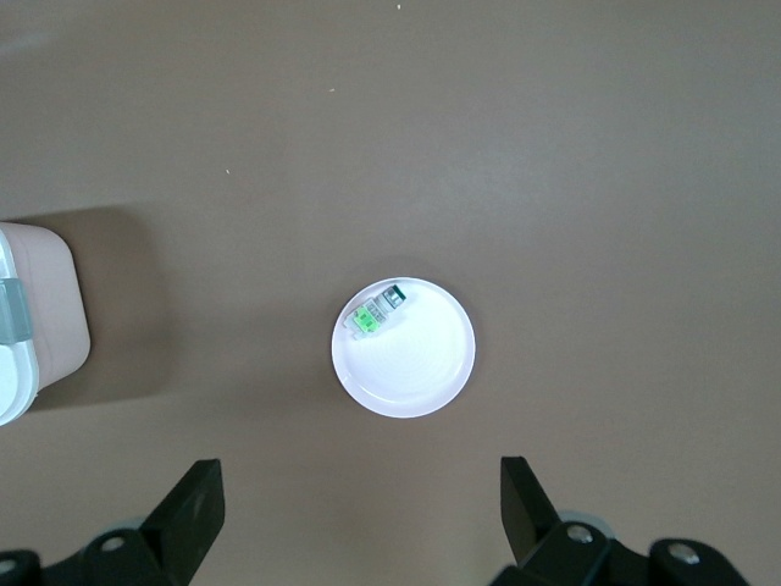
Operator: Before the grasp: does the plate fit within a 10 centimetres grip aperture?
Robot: No.
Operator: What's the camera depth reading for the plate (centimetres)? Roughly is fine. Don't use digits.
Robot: Sixty-three centimetres.
